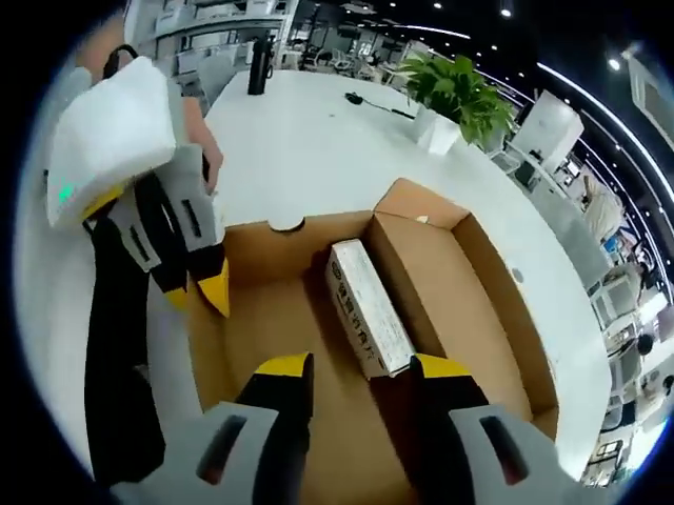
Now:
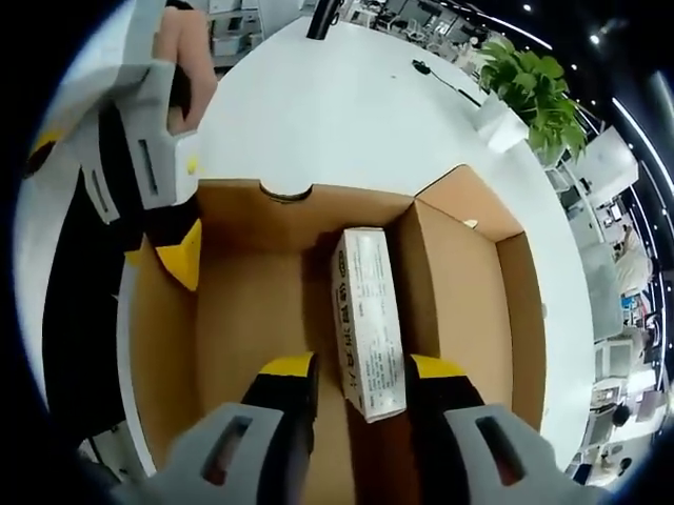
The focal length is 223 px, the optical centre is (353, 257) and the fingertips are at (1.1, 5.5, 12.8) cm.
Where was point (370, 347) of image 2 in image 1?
[374, 318]
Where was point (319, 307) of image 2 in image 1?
[328, 313]
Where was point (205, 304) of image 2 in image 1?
[235, 329]
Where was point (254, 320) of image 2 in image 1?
[278, 333]
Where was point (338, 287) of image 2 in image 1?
[337, 290]
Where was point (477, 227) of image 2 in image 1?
[429, 221]
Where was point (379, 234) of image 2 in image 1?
[357, 243]
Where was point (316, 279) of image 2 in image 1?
[317, 290]
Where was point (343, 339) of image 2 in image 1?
[352, 325]
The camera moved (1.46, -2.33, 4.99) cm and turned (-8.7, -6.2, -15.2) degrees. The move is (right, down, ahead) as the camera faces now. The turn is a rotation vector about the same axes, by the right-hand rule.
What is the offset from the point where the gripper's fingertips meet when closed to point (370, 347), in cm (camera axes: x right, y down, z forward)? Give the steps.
In image 1: (374, 318)
Lens distortion: small
With the camera's turn undone = (374, 318) rotated by (8.7, 6.2, 15.2) degrees = (385, 290)
Shift in y = 290 - 347 = -57 px
Pixels from centre = 290 - 257 = 33 px
Depth = (focal length · move down - pixels from centre · move ahead) / shift = (223 · (-2.33) - 33 · 4.99) / (-57) = (-519.59 - 164.67) / (-57) = -684.26 / (-57) = 12.0 cm
Right of the camera ≈ 0.9 cm
Down from the camera ≈ 5.1 cm
Offset = (right, down, depth) - fingertips = (0.9, 5.1, 12.0) - (1.1, 5.5, 12.8) = (-0.2, -0.4, -0.8) cm
Between the fingers? yes
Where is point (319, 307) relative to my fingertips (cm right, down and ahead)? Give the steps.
In image 1: (328, 313)
Lens distortion: small
With the camera's turn undone = (328, 313) rotated by (8.7, 6.2, 15.2) degrees = (343, 273)
Shift in y = 273 - 307 = -34 px
Pixels from centre = 273 - 257 = 16 px
Depth = (focal length · move down - pixels from centre · move ahead) / shift = (223 · (-2.33) - 16 · 4.99) / (-34) = (-519.59 - 79.84) / (-34) = -599.43 / (-34) = 17.6 cm
Right of the camera ≈ -2.8 cm
Down from the camera ≈ 4.1 cm
Offset = (right, down, depth) - fingertips = (-2.8, 4.1, 17.6) - (1.1, 5.5, 12.8) = (-3.9, -1.4, 4.8) cm
Between the fingers? no
